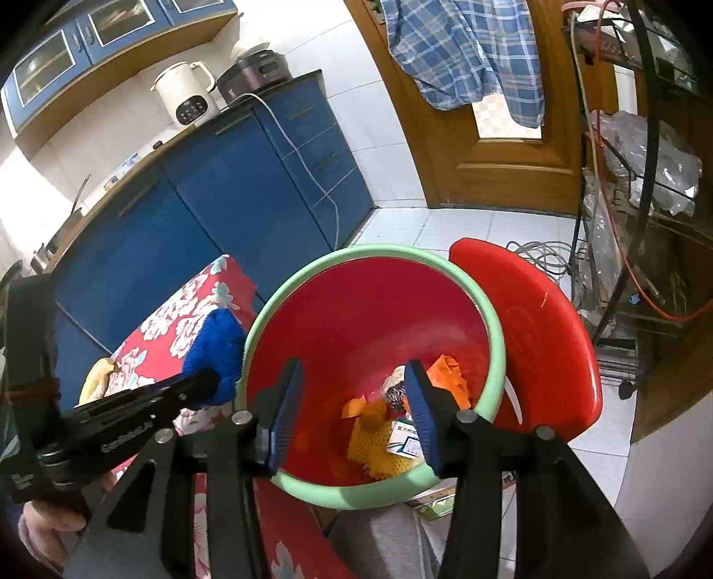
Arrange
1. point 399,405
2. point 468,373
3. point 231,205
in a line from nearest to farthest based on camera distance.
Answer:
1. point 468,373
2. point 399,405
3. point 231,205

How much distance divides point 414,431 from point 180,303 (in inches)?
15.91

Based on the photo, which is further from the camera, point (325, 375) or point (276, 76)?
point (276, 76)

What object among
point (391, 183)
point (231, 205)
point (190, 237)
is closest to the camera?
point (190, 237)

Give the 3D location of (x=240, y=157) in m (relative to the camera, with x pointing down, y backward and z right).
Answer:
(-0.448, -0.758, -0.371)

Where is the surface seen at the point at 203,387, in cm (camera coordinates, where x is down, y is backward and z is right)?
(6.4, -16.1, -10.4)

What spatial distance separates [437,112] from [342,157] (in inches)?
18.85

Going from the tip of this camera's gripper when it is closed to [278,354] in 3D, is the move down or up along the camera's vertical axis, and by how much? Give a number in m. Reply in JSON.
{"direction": "down", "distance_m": 0.031}

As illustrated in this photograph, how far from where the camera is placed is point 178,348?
29.6 cm

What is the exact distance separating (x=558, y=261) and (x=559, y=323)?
2.531 ft

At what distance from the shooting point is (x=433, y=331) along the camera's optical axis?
1.092 ft

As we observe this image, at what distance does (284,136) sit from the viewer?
86.7cm

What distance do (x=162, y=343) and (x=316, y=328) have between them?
0.235 metres

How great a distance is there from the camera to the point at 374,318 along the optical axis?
349 mm

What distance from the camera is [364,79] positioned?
84.8cm

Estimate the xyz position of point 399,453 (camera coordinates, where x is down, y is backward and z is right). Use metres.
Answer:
(0.215, -0.324, 0.062)

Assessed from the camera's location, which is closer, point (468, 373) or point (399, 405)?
point (468, 373)

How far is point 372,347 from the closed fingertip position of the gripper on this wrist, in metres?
0.267

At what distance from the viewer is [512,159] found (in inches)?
32.50

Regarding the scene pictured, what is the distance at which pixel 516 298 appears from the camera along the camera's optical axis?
0.871ft

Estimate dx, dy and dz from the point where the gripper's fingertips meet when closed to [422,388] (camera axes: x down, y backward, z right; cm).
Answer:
(-0.2, 3.4, 2.4)

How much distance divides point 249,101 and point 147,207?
1.611 feet

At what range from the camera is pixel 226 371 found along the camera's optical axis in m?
0.178

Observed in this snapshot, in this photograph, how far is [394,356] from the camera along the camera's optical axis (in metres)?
0.409

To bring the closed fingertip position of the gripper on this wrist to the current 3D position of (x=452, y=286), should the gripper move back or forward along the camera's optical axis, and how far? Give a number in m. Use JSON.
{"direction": "forward", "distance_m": 0.116}

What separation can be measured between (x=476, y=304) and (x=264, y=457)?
0.653ft

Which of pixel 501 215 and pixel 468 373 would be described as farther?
pixel 501 215
